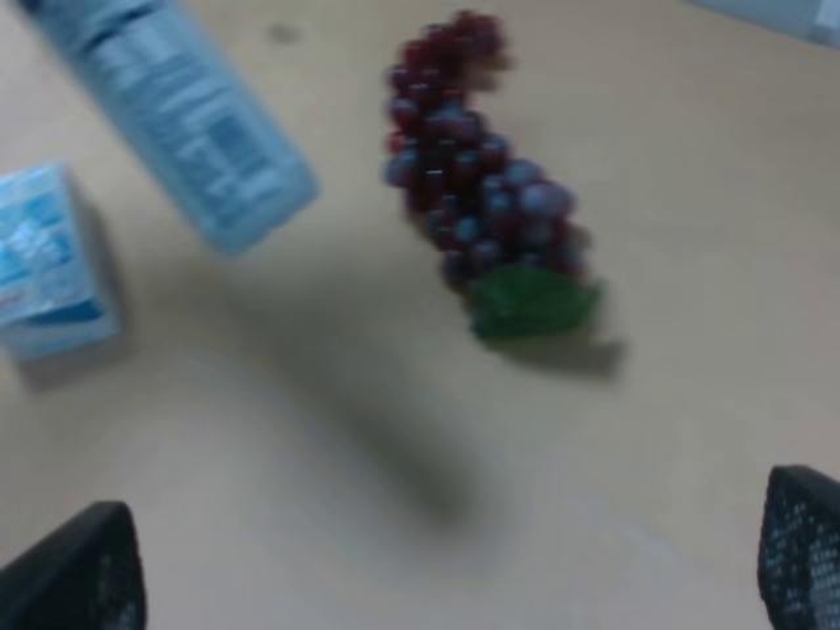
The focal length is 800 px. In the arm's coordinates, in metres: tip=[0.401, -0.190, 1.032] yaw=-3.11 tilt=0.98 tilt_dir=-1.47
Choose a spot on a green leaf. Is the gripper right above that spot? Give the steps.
Green leaf: at (520, 301)
Going straight down, the gripper lands: below the picture
Error right in the picture ≈ 0.034 m
Error up in the picture ≈ 0.190 m
Picture right, in the arm's axes = (cos(yaw), sin(yaw)) = (cos(-3.11), sin(-3.11)) = (-1.000, -0.032)
Picture up, in the arm's axes = (-sin(yaw), cos(yaw)) = (0.032, -1.000)
Move = error right × picture right + error up × picture up = 0.034 × (-1.000, -0.032) + 0.190 × (0.032, -1.000) = (-0.028, -0.191) m
Target = tip + move = (0.401, -0.190) + (-0.028, -0.191) = (0.373, -0.381) m
Distance to move = √((-0.028)² + (-0.191)²) = 0.193 m
Lined up (within 0.02 m)? 0.193 ≥ 0.02, so no
